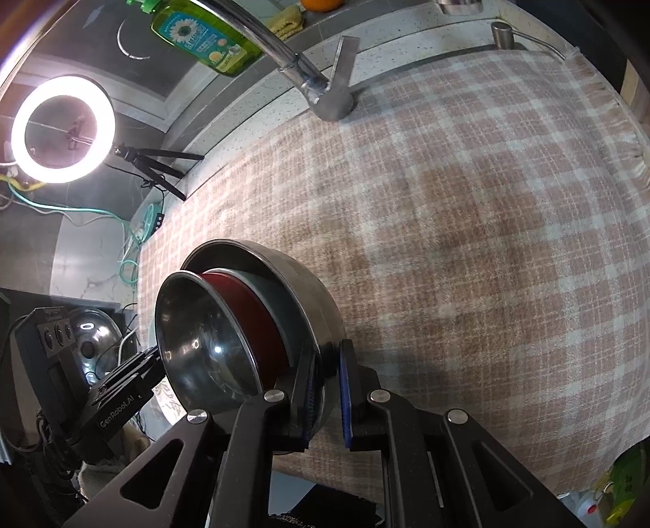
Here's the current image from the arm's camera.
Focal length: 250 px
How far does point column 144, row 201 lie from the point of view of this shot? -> 0.594 m
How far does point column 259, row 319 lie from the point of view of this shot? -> 0.113 m
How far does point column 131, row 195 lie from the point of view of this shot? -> 0.556 m
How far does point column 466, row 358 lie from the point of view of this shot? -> 0.155 m
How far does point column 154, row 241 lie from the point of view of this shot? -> 0.490 m
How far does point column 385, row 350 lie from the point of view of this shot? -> 0.189 m
